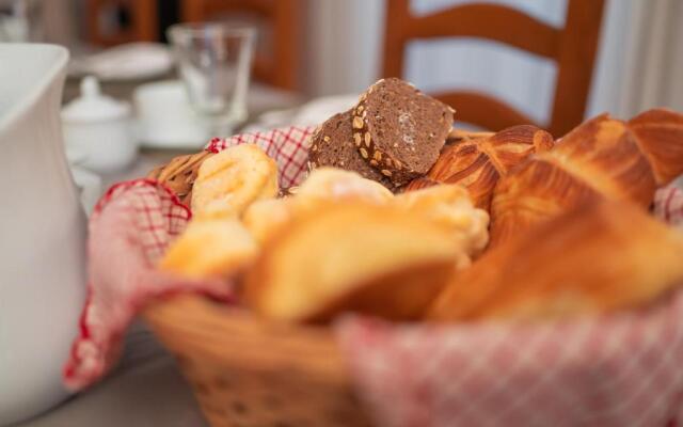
i need the depth for the white sugar bowl
Round it. Say it as you would aloud.

seventy-seven centimetres

Could you tell me how far apart the drinking glass seen at (216, 69) and the flaky pastry seen at (352, 264) really are? Round it. Say it as you would aloud.

fifty centimetres

Distance of the drinking glass from camera < 200 centimetres?

yes

